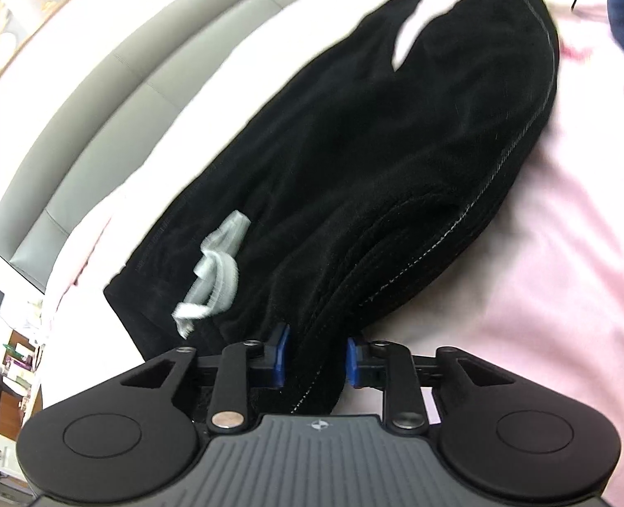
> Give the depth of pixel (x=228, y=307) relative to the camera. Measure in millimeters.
Pixel (x=228, y=307) sits about 252 mm away.
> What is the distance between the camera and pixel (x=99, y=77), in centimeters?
Approximately 84.3 cm.
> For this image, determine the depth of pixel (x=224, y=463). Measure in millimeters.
That's 48 mm.
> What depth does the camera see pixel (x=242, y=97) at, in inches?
It's 25.7 in away.
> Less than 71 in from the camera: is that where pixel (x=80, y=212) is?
yes
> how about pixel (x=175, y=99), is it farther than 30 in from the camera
yes
